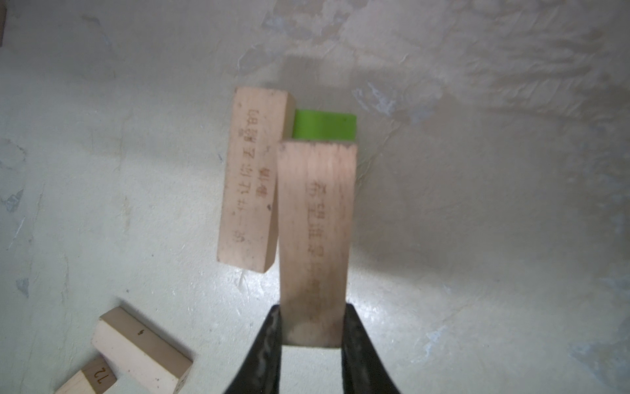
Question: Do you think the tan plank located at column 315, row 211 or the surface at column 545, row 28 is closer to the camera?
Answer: The tan plank located at column 315, row 211

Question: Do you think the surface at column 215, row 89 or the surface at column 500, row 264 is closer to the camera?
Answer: The surface at column 500, row 264

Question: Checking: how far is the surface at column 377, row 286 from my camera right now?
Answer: 5.3 inches

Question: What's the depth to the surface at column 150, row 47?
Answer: 6.0 inches

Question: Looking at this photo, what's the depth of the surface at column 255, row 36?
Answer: 5.4 inches

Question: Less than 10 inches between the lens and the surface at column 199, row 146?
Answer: Yep

